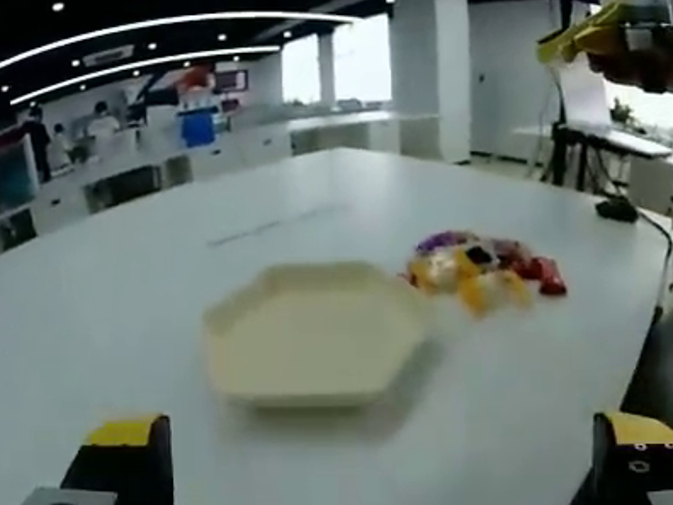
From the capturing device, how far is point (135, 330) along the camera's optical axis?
363 millimetres

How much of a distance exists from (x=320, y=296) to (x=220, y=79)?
554.5cm

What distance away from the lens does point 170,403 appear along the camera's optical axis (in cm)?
26.2

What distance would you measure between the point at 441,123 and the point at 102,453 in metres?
4.617

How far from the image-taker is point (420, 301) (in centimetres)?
32.4

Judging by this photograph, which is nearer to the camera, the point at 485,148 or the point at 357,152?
the point at 357,152

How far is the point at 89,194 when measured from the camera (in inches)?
84.40

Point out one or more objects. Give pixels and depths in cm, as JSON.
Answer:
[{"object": "empty tray", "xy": [313, 337], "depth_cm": 32.7}]

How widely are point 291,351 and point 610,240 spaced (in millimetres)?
525

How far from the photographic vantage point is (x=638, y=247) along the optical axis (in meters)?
0.436

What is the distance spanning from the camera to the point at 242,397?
0.230 m

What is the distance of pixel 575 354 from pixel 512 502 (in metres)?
0.165

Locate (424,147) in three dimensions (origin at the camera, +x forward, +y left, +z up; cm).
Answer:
(437.6, -109.8, 136.1)

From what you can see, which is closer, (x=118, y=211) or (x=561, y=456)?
(x=561, y=456)

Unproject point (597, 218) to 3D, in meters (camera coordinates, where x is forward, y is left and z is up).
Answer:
(0.561, -0.501, 0.072)

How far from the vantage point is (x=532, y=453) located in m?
0.185

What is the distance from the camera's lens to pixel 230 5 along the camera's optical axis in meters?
4.458

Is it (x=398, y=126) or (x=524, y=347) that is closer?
(x=524, y=347)
